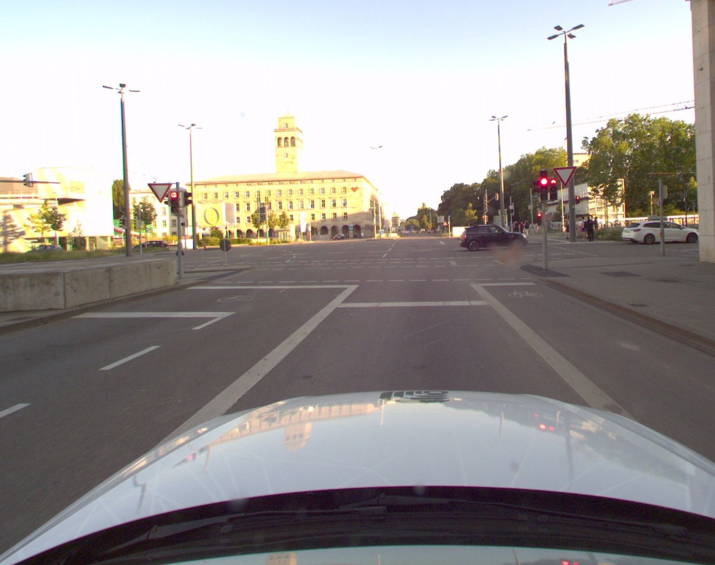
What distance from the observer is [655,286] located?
9.41 meters

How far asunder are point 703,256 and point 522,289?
915 centimetres

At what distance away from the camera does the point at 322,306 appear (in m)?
9.27

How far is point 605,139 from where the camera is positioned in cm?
7093

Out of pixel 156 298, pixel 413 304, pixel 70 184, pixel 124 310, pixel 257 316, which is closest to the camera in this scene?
pixel 257 316

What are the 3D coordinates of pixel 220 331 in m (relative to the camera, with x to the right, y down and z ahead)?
(-2.12, 0.73, 7.13)

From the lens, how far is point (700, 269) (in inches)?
470

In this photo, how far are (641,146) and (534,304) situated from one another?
83552mm

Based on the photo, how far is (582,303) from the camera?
8.11 metres

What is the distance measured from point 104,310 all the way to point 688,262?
17513mm

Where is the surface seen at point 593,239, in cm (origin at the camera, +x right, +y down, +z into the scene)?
(1706, -301, 2805)

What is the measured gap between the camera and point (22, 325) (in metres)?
8.02

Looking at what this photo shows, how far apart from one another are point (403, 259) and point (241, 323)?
14177 mm

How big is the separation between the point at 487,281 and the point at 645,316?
5859 mm

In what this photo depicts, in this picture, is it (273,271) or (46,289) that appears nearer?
(46,289)

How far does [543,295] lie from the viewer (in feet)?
30.7

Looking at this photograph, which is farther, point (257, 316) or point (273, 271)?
point (273, 271)

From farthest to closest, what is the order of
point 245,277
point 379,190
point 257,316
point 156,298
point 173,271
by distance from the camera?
point 379,190
point 245,277
point 173,271
point 156,298
point 257,316

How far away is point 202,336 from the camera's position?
22.7 feet

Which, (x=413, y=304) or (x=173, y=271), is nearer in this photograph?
(x=413, y=304)

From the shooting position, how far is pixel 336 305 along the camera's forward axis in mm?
9212

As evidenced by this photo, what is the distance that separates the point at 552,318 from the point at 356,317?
3.46 m

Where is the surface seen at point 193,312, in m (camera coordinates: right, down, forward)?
(-3.19, 0.55, 8.93)
